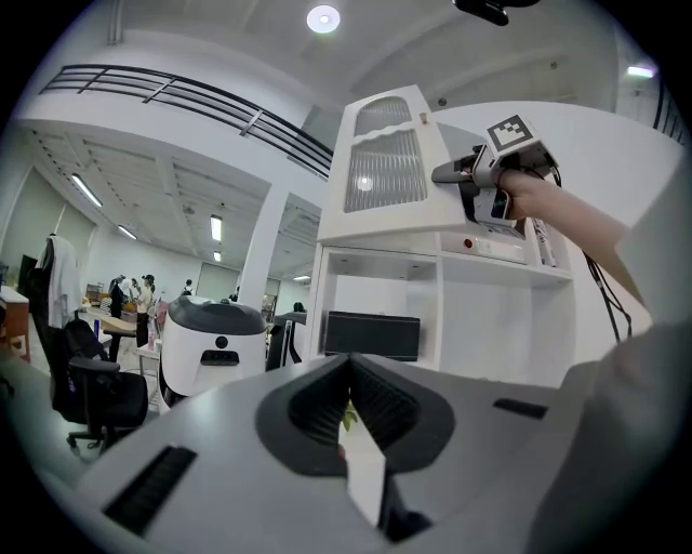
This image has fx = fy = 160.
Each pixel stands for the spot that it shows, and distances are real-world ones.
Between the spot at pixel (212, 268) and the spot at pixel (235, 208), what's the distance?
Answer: 9.1 feet
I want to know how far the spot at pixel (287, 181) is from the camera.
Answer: 5.4 feet
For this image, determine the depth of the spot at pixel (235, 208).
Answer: 7.4 feet
